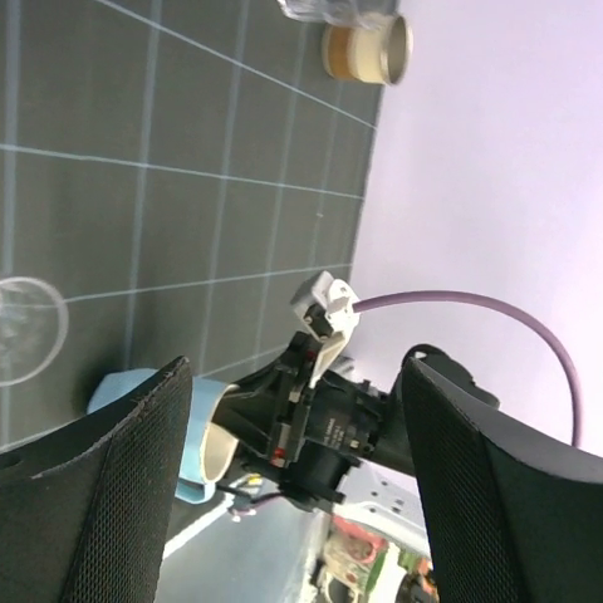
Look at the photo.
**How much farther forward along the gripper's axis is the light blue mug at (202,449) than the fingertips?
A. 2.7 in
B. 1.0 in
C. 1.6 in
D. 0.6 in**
A. 2.7 in

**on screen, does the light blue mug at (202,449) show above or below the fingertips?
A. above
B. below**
B. below

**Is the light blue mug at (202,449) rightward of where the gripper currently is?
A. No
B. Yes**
A. No

